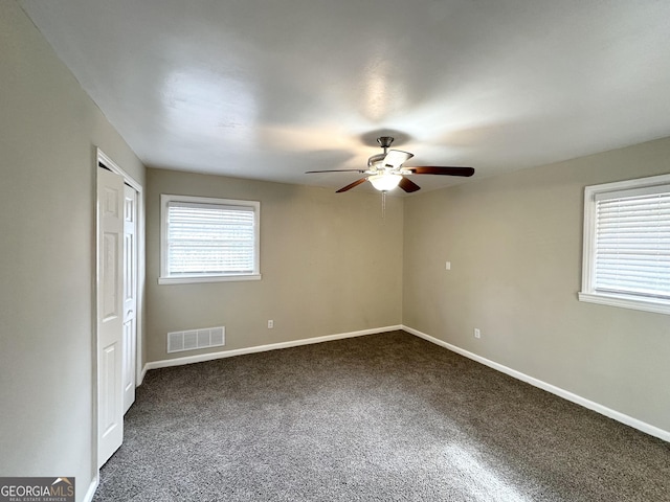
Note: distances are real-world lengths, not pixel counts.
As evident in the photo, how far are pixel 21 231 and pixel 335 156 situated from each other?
233 cm

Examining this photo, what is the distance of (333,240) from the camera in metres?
4.54

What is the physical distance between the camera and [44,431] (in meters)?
1.24

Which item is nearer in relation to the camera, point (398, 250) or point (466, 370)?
point (466, 370)

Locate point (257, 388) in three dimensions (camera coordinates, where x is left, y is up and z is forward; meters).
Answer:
(0.83, -1.47, 3.00)

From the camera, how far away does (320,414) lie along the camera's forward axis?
101 inches

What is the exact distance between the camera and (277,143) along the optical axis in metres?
2.51

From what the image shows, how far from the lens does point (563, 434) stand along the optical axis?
2.30 metres

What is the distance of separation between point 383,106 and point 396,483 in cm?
244

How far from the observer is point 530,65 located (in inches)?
54.5

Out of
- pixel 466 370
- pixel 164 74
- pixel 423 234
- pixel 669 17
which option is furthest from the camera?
pixel 423 234

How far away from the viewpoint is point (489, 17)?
1095 mm

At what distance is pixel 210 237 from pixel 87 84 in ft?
7.46

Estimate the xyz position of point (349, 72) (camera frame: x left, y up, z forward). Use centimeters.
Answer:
(-7, 93, 146)

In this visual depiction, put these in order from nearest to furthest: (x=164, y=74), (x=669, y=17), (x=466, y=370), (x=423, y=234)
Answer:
1. (x=669, y=17)
2. (x=164, y=74)
3. (x=466, y=370)
4. (x=423, y=234)

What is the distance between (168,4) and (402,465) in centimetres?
281

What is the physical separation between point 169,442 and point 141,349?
1.40 m

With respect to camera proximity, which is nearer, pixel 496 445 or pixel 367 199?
pixel 496 445

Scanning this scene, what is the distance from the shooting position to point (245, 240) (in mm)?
3930

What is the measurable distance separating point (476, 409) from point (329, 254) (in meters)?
2.75

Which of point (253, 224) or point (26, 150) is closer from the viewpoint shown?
point (26, 150)

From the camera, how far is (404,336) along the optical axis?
478 centimetres

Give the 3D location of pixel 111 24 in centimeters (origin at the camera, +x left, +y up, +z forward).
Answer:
(92, 93, 116)
